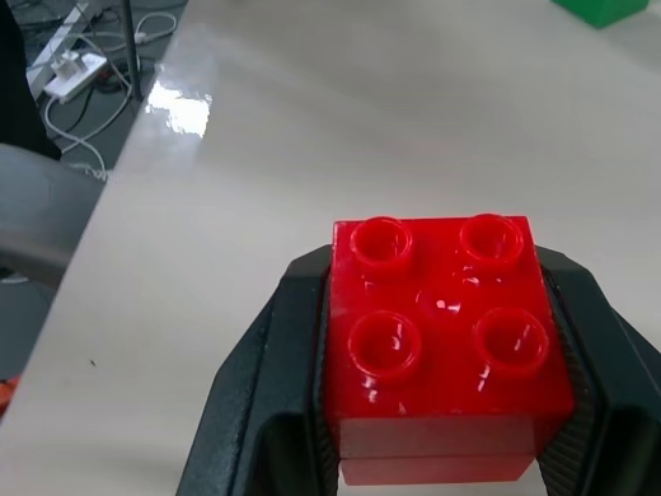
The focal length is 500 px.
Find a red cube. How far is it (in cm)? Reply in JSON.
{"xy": [448, 387], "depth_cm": 6.3}
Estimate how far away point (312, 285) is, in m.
0.077
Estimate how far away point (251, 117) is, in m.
0.192
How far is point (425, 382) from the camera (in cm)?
6.4
